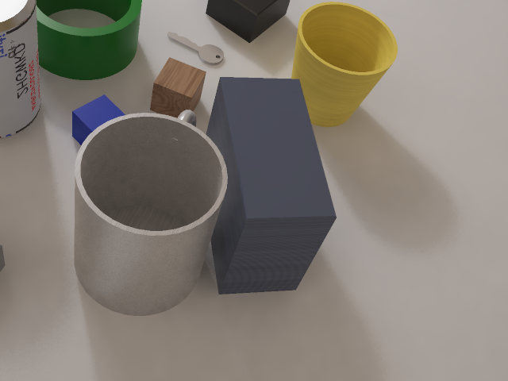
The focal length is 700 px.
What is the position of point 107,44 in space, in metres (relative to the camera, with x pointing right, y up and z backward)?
(-0.114, 0.113, -0.544)

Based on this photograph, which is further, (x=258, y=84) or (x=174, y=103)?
(x=174, y=103)

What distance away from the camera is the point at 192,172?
45.6 cm

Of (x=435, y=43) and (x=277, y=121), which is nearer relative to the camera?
(x=277, y=121)

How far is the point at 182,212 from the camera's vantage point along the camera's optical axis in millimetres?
495

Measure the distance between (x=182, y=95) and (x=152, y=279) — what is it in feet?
0.568

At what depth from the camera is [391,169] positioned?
1.908 ft

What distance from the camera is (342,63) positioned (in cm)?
60.7

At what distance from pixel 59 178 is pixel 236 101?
14.8 centimetres

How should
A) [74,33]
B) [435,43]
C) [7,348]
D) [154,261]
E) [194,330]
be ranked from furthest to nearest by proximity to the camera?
[435,43], [74,33], [194,330], [7,348], [154,261]

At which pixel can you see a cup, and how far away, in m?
(343, 48), 0.598 m

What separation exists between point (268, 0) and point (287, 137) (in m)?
0.218

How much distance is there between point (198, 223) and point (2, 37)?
17.7cm

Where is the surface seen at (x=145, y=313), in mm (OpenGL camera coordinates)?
(-71, -80, -459)

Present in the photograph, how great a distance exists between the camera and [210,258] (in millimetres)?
497

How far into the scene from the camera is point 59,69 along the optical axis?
1.830 ft

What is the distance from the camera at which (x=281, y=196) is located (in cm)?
41.9

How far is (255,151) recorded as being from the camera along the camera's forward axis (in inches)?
17.13
